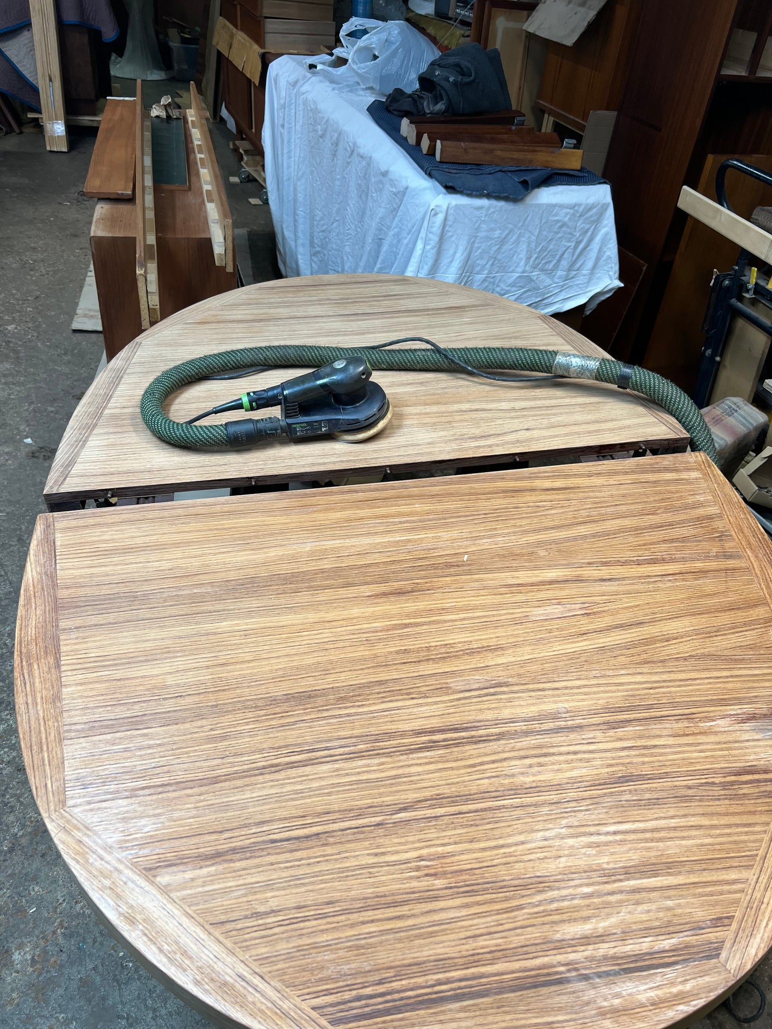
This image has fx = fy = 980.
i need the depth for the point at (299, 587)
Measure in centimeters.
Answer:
Roughly 148 centimetres
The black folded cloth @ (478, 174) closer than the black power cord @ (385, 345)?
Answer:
No
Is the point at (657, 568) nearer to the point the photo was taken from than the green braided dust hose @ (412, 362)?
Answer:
Yes
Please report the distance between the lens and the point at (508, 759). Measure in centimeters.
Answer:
Roughly 130 centimetres
